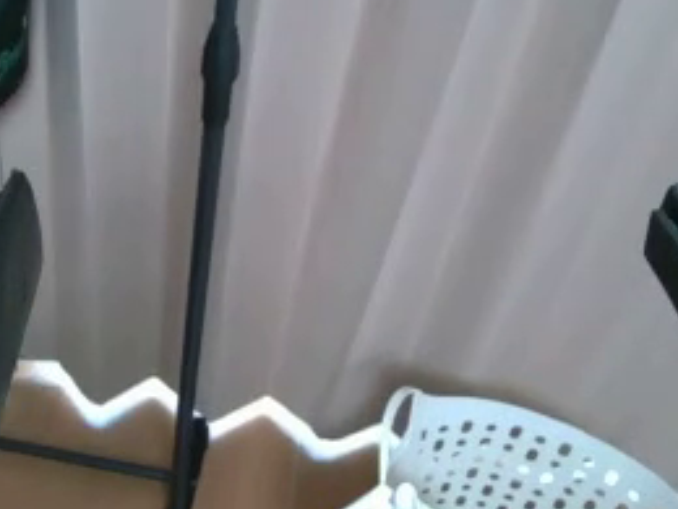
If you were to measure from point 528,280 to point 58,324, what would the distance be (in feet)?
2.457

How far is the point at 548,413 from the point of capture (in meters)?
1.429

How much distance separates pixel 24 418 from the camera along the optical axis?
54.64 inches

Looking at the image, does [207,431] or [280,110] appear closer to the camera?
[280,110]

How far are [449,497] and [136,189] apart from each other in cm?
63.7

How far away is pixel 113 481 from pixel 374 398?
1.493 feet

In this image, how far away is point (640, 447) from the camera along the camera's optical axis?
1.490 meters

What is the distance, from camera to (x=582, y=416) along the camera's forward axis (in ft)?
4.700

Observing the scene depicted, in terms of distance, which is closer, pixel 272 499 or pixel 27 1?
pixel 27 1

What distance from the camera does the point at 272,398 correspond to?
4.829 feet

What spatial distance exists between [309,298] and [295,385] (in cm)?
21.6

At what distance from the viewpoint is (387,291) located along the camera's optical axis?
1249 millimetres

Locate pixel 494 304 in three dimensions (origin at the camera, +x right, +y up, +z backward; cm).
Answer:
(23.0, -7.4, -126.0)

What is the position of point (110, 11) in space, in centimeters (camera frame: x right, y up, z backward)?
(-27.0, 28.7, -97.0)

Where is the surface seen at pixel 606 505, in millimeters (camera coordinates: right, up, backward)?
(393, -370, -1252)

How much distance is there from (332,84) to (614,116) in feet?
1.114

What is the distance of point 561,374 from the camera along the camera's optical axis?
1.360m

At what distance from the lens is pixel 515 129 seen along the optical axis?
41.30 inches

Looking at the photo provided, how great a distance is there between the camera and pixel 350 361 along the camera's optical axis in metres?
1.365

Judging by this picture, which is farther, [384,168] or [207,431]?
[207,431]

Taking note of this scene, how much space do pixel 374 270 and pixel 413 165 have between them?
19.3 cm
